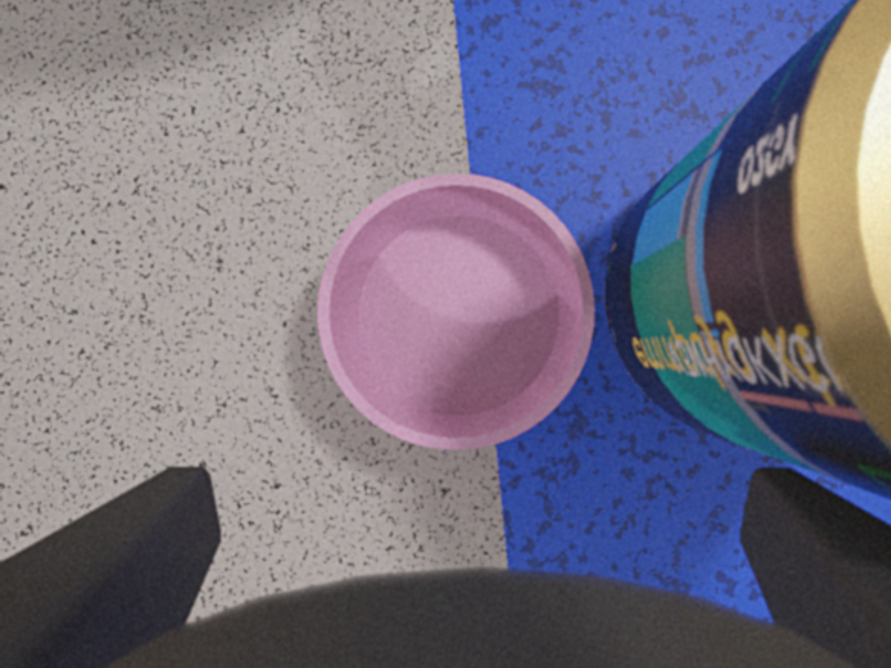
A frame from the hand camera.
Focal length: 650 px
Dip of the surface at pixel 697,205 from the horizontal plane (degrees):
90 degrees
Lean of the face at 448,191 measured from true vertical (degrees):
4 degrees
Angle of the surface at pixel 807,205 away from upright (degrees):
45 degrees
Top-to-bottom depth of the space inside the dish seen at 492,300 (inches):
0.8in
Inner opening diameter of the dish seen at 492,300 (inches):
2.2in
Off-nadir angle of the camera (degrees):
3 degrees
